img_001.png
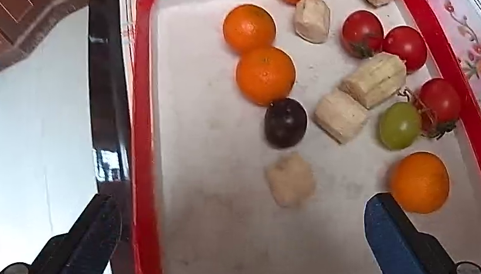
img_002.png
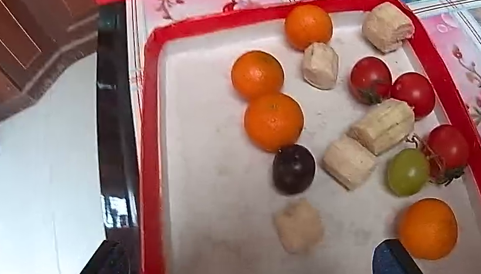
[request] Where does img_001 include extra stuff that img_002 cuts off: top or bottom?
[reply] Bottom
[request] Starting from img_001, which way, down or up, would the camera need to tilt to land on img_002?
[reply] Up
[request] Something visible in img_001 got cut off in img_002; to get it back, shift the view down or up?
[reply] Down
